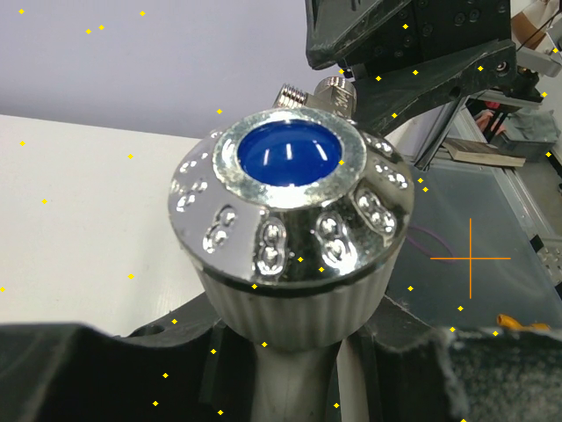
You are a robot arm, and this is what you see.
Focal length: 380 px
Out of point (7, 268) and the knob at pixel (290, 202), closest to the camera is the knob at pixel (290, 202).
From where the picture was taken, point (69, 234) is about 63.9 cm away.
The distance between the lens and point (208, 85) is 81.3 cm.
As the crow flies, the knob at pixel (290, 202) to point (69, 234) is 67.5 cm.
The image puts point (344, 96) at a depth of 16.6 cm.
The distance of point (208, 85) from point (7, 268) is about 48.0 cm.
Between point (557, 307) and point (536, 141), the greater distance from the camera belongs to point (536, 141).
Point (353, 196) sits 5.9 cm from the camera.
